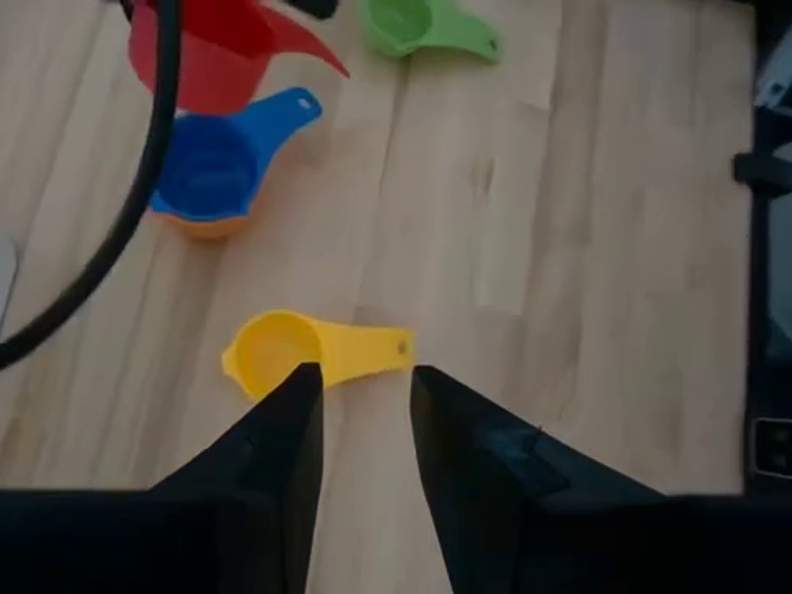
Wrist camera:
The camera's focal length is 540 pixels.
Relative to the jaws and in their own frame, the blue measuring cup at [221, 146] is 8.8 cm left, 2.9 cm up and 30.9 cm forward.
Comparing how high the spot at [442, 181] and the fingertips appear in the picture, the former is higher.
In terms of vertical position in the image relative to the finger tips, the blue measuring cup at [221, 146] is further up.
